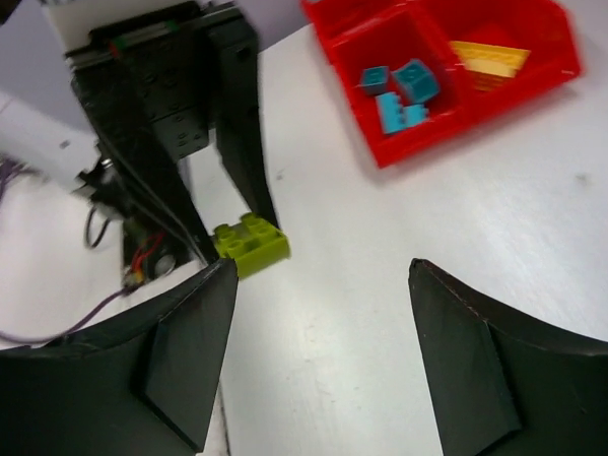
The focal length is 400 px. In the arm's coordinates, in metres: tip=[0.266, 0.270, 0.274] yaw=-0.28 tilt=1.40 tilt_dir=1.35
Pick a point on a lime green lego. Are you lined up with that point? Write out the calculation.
Lime green lego: pixel (254, 242)
Spot straight below the gripper: (429, 373)
Offset right in the picture ≈ -0.047 m
Offset up in the picture ≈ 0.031 m
Picture right, in the arm's axes = (cos(yaw), sin(yaw)) = (cos(-0.28), sin(-0.28)) = (0.961, -0.276)
Picture up, in the arm's axes = (-sin(yaw), cos(yaw)) = (0.276, 0.961)
Move = offset right * picture right + offset up * picture up = -0.047 * (0.961, -0.276) + 0.031 * (0.276, 0.961) = (-0.037, 0.043) m
Target = tip + move = (0.266, 0.270) + (-0.037, 0.043) = (0.229, 0.313) m
Length of the move = sqrt((-0.037)^2 + 0.043^2) = 0.057 m
Lined up (within 0.02 m)? 0.057 >= 0.02, so no
